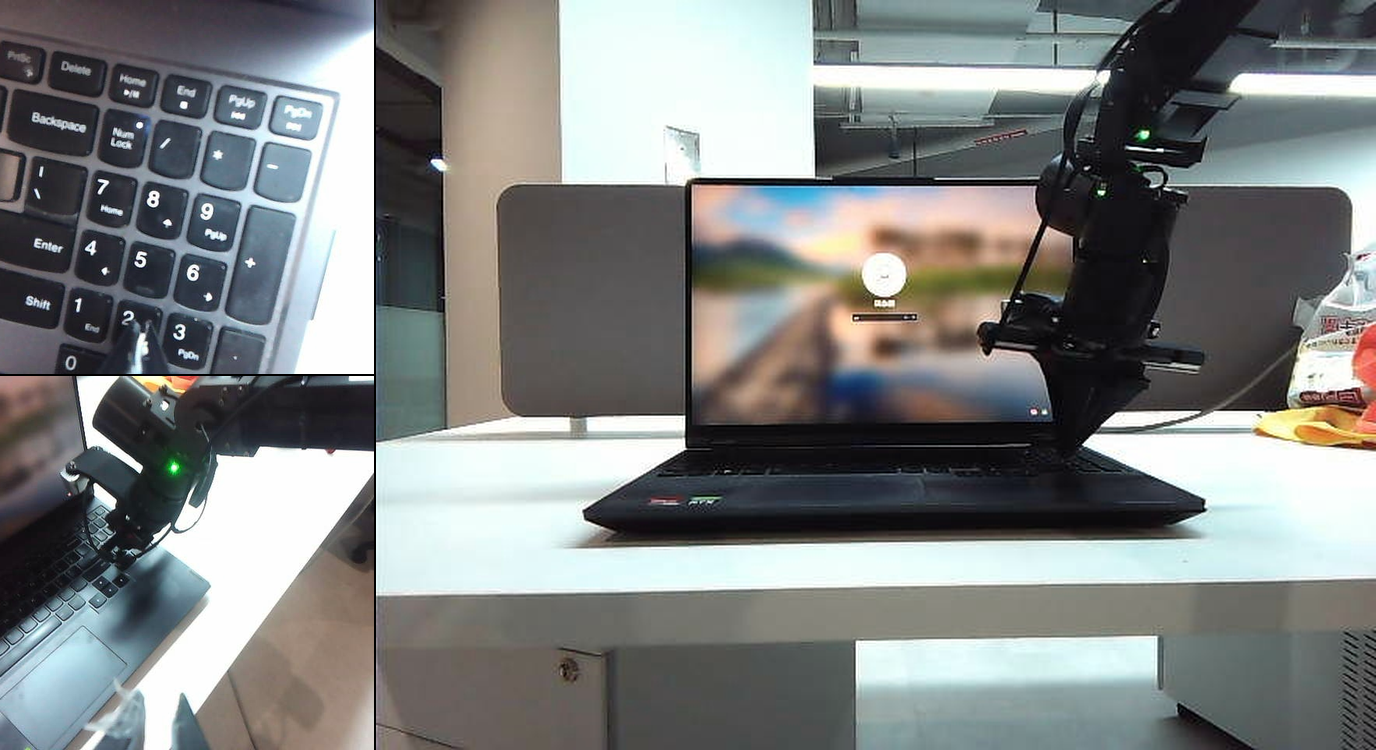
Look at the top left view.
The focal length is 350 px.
Is the gap between the camera and the keypad near <151, 234> smaller than 2in? Return a boolean.
False
How far from the camera would you say point <276, 33> is? Round it. Tell me briefly.
Point <276, 33> is at a depth of 4in.
Along the viewing direction, how far away is point <135, 273>? Round it. Tell me briefly.
The z-distance from the camera to point <135, 273> is 4in.
depth from camera for point <347, 16>
Round it. Tell me briefly.
Point <347, 16> sits 4in from the camera.
Depth of point <262, 362> from the viewer? Round it. Tell me briefly.
From where the picture was taken, point <262, 362> is about 4in away.
